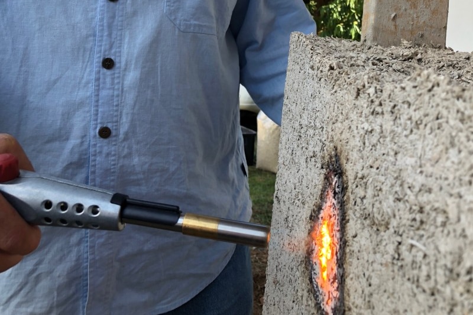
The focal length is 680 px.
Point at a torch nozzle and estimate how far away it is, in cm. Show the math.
Location: (194, 223)
Endpoints: (122, 209), (269, 237)
Span in the image = √((269 - 122)² + (237 - 209)²) = 150 px
True span ≈ 12.5 cm
Distance from the camera = focal length × true span / span in the image = 680 × 12.5 / 150 = 56.7 cm
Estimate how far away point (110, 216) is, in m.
0.560
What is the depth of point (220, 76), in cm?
77.5
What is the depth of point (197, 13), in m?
0.740
